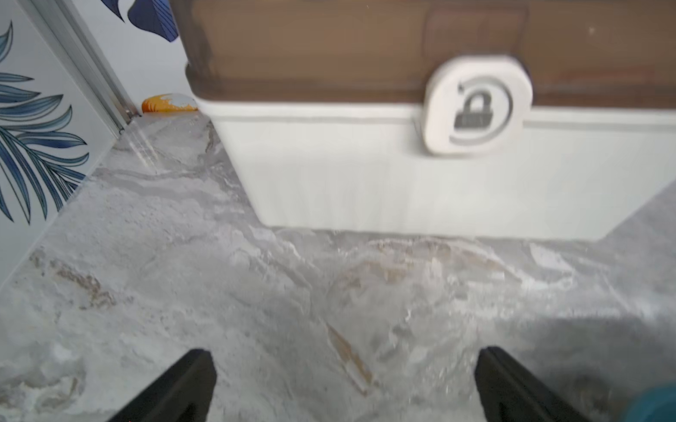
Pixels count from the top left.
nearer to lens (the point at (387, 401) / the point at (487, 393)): point at (487, 393)
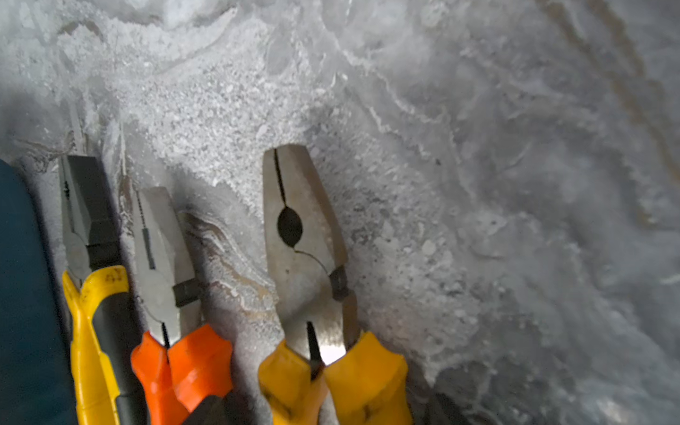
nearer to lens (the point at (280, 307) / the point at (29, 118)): point at (280, 307)
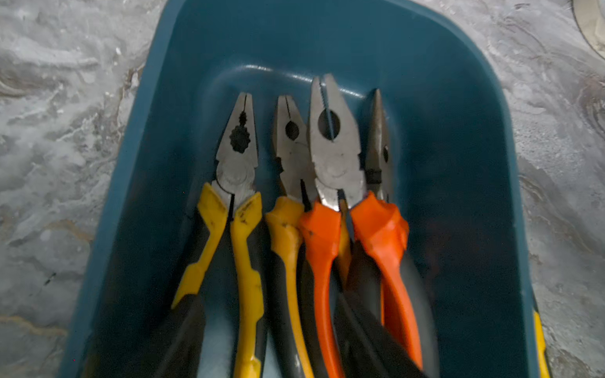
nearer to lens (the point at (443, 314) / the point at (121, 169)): point at (121, 169)
